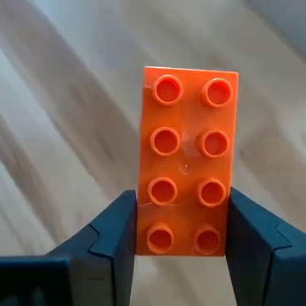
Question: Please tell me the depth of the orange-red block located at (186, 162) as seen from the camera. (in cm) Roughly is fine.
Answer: 9 cm

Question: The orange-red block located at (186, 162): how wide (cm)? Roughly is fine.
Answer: 3 cm

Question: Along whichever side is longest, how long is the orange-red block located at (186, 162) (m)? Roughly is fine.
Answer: 0.06 m

